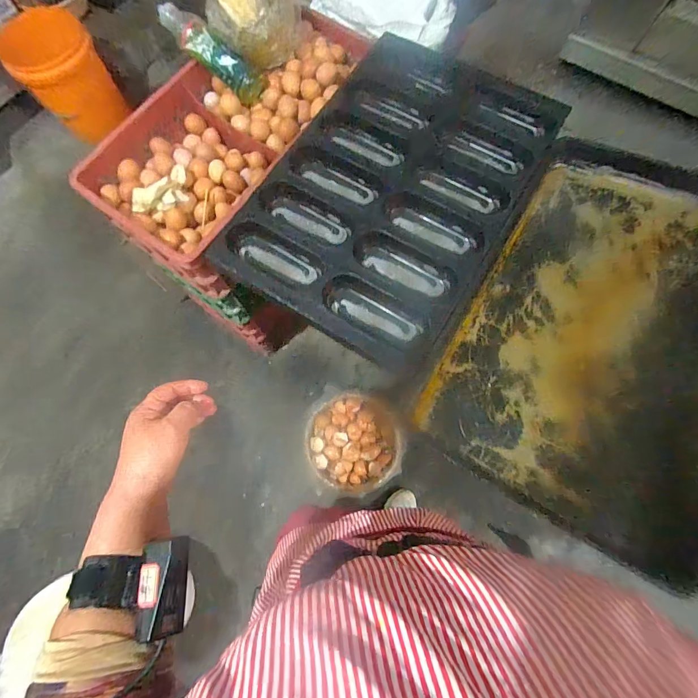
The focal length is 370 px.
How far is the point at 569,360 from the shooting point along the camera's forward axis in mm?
577

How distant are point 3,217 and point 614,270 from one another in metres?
2.29

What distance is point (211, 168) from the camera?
826 millimetres

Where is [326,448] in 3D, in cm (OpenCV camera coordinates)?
(-6.2, 27.8, 103.6)

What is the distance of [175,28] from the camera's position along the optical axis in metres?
0.77

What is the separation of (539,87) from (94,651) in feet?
3.77

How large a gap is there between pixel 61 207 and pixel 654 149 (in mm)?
2259

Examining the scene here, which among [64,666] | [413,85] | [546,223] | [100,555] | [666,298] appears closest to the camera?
[64,666]

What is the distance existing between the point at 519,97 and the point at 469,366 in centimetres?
54.0

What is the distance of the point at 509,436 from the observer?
555 millimetres

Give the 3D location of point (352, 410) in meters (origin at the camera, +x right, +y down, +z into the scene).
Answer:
(0.009, 0.179, 1.089)

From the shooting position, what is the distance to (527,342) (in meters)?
0.60

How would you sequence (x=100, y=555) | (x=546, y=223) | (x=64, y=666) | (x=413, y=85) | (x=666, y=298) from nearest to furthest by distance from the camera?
(x=64, y=666) < (x=100, y=555) < (x=666, y=298) < (x=546, y=223) < (x=413, y=85)

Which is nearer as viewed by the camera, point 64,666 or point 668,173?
point 64,666

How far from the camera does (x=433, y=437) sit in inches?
22.44

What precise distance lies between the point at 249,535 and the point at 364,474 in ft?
1.61

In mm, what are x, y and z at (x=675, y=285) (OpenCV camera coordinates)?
(511, -99, 583)

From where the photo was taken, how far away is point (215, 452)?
133.1cm

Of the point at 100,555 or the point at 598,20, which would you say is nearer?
the point at 100,555

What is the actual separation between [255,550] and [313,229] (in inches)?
41.02

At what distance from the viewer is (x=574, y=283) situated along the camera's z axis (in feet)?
2.02

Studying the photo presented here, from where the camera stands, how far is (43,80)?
4.591 feet

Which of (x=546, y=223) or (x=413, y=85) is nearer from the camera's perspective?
(x=546, y=223)
